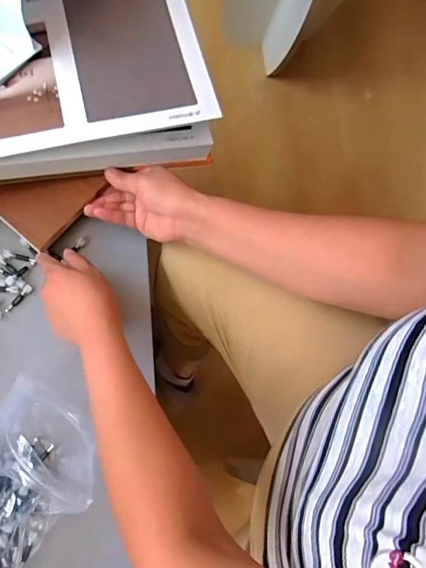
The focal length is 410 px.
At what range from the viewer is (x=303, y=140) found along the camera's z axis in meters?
1.33

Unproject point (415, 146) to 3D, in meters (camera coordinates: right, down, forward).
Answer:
(0.530, -0.365, 1.400)

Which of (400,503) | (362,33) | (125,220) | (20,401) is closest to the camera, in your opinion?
(400,503)

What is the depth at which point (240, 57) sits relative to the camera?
3.680 feet

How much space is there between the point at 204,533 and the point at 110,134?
1.360ft

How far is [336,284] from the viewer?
44.6 cm

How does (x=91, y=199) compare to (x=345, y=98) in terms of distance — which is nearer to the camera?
(x=91, y=199)

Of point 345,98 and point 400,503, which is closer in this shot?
point 400,503

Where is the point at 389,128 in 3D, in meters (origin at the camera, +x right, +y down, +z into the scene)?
(0.451, -0.412, 1.371)

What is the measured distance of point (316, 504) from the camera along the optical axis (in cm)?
25.7

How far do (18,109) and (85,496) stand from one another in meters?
0.43

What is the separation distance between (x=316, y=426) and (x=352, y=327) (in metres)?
0.11

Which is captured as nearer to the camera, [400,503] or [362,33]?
[400,503]

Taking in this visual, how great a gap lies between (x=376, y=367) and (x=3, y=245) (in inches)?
17.32

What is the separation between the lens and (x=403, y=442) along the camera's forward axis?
0.26 meters

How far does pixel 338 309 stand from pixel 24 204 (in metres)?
0.39

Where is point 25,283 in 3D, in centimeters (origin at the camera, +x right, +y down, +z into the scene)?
(-24.5, 0.3, 48.1)

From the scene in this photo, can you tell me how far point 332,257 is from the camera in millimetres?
438

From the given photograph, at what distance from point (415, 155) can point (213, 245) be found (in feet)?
3.65

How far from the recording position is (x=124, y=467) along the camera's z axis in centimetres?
29.7

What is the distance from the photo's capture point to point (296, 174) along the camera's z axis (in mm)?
1375

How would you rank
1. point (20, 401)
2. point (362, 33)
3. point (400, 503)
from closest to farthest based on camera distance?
point (400, 503) < point (20, 401) < point (362, 33)

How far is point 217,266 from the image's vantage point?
0.50 meters
